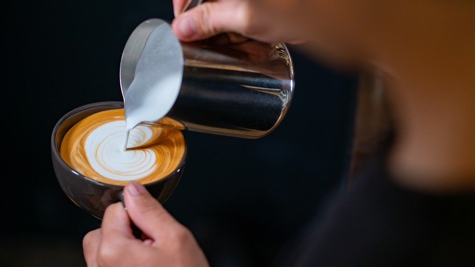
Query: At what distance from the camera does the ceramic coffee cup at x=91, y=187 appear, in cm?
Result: 52.6 centimeters or so.
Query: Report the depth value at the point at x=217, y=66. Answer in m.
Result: It's 0.512 meters away.
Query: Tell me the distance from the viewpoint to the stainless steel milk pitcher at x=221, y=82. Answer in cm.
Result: Maybe 51.6 centimeters.
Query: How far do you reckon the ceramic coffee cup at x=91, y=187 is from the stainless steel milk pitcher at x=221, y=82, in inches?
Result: They're about 4.4 inches apart.
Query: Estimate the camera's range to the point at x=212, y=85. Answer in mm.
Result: Around 512 millimeters.
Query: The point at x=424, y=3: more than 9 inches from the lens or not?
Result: yep
